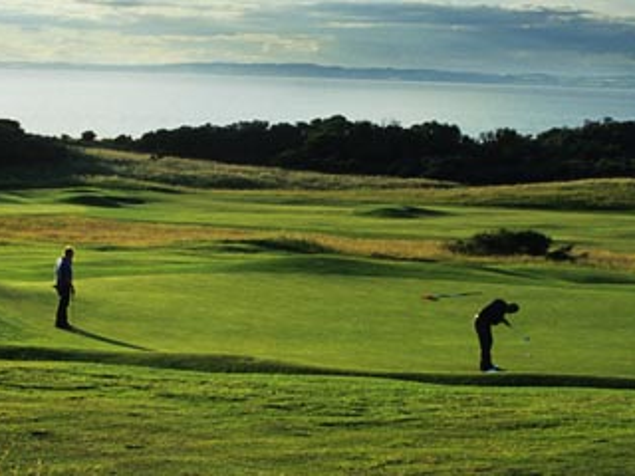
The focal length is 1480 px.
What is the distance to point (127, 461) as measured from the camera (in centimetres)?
1370

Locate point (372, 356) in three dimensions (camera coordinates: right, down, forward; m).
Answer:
(0.80, 1.74, 22.07)

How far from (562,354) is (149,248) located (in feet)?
77.7

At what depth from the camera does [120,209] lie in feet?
234

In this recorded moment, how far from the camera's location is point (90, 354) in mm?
20873

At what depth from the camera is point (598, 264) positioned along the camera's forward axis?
44354mm

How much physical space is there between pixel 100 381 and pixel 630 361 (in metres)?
8.39

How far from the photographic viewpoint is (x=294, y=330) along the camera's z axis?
25.0 meters

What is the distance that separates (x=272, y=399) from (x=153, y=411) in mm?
1736

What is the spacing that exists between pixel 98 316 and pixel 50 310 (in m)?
0.91

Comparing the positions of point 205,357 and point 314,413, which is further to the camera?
point 205,357

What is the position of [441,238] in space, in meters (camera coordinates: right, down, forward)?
(4.70, 0.04, 57.38)

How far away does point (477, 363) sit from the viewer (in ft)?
71.5

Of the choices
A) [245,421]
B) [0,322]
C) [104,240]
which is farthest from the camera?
[104,240]

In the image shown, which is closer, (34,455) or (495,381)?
(34,455)

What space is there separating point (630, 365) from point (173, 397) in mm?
7735

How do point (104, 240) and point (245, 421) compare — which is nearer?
point (245, 421)

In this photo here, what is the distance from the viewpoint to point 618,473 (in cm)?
1427

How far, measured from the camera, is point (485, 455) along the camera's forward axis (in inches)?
582

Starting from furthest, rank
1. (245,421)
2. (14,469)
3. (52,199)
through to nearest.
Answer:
1. (52,199)
2. (245,421)
3. (14,469)

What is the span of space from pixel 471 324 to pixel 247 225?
1438 inches

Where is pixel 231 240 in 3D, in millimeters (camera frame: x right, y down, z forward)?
(-2846, 98, 48935)

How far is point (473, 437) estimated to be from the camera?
1585cm
